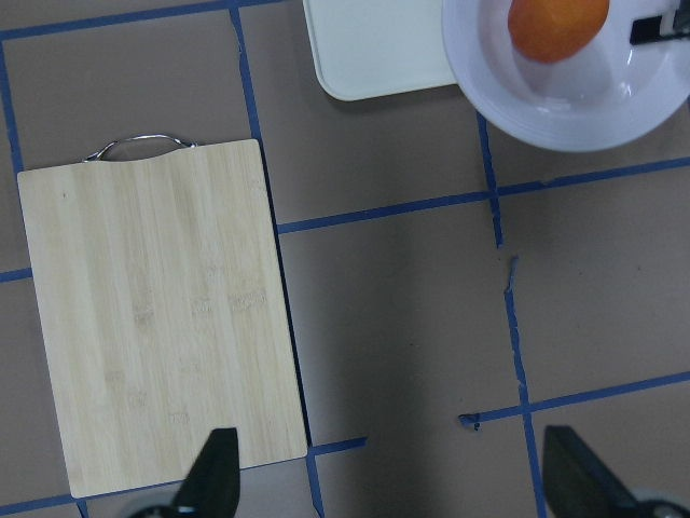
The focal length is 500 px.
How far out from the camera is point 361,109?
1.739 feet

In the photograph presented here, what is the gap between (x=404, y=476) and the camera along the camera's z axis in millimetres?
541

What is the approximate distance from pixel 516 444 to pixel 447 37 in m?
0.422

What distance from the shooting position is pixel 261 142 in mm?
524

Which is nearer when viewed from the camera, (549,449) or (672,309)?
(549,449)

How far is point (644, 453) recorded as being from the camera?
56.0 cm

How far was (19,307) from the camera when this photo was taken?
508 mm

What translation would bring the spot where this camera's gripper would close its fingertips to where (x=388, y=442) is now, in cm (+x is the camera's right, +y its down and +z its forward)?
(3.1, 13.8, 37.8)

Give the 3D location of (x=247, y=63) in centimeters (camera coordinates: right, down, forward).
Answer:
(-10.5, -20.6, 52.2)

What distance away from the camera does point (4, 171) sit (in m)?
0.505

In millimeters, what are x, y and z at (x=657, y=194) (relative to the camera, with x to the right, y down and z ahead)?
(344, -74, 555)

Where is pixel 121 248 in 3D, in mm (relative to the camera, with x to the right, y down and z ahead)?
(-230, -12, 507)

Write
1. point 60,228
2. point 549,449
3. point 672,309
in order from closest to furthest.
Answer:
point 549,449 < point 60,228 < point 672,309

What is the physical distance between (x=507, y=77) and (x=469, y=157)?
10.6 cm

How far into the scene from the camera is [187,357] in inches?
20.16

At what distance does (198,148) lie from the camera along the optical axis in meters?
0.513

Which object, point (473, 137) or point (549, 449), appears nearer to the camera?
point (549, 449)

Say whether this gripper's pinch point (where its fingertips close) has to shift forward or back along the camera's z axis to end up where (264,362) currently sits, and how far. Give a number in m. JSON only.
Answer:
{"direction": "forward", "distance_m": 0.358}

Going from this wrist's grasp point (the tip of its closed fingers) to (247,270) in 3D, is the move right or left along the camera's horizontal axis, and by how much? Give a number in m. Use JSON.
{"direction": "left", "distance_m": 0.116}

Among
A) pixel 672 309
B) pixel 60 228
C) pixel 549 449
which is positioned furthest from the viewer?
pixel 672 309

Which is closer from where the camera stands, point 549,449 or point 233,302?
point 549,449

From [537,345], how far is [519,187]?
174mm

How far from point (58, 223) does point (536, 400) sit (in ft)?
1.756

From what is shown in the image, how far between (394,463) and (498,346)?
169 mm

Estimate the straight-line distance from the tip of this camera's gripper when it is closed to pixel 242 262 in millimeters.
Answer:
380

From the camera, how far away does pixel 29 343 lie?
0.509 meters

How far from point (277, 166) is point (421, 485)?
1.230 feet
